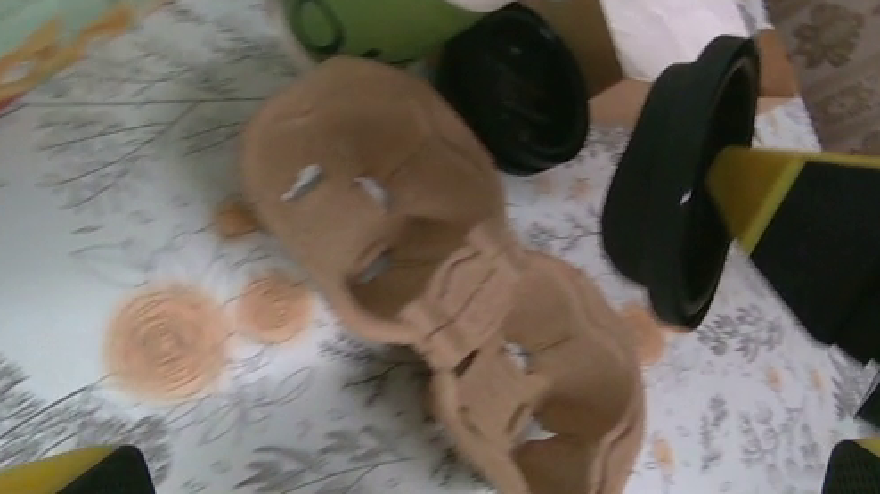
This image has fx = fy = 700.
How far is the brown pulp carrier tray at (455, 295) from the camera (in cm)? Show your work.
Physical size ≈ 21.5 cm
Edge pixels: (283, 89), (627, 479)
Size in pixels = √((627 − 283)² + (479 − 89)²) = 520 px
Depth = focal length × physical size / size in pixels = 700 × 21.5 / 520 = 28.9 cm
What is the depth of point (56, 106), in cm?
24.7
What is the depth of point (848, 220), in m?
0.199
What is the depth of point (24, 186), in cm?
23.3
